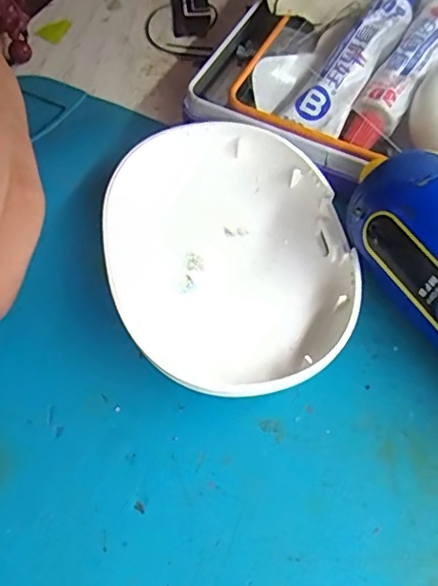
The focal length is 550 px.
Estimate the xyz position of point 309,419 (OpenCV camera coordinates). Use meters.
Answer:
(0.023, 0.032, 0.137)

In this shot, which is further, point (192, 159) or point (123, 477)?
point (192, 159)

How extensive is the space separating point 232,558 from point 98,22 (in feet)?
0.669

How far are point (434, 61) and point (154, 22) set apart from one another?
0.355 ft

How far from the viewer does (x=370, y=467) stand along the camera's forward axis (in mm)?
132

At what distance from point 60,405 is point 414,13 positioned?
180mm

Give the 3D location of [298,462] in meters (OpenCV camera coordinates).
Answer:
(0.020, 0.042, 0.133)

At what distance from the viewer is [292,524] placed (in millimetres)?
125

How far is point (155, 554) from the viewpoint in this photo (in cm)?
12.0

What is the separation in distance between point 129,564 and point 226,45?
0.183 meters

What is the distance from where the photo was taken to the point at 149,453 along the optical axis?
132 mm

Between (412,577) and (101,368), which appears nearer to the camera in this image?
(412,577)

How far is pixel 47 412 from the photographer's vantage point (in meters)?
0.137

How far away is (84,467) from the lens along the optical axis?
13.1 centimetres

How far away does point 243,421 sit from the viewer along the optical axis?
137mm

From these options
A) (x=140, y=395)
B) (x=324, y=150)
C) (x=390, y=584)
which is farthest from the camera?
(x=324, y=150)

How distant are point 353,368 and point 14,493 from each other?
90 mm

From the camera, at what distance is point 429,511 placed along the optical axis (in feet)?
0.414

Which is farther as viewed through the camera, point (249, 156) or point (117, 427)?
point (249, 156)

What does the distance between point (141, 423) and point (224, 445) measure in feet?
0.071

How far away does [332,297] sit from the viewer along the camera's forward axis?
0.149 metres

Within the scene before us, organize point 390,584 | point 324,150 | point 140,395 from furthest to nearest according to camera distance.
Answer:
point 324,150, point 140,395, point 390,584

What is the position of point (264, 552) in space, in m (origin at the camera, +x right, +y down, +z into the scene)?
(0.010, 0.059, 0.121)
